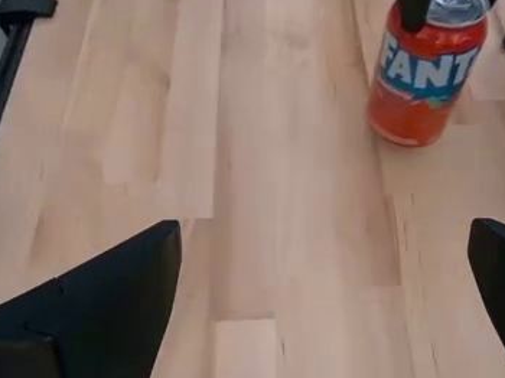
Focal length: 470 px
Q: Is the can @ (426, 59) still farther away than 28 cm along the line the tool tip is pointing?
A: no
Q: From the wrist camera, does the can @ (426, 59) show up left or right of the gripper?
A: right
Q: For the can @ (426, 59), give the up-or-down offset from the gripper's boresight in the wrist image. Answer in centimetres.
A: 0.8 up
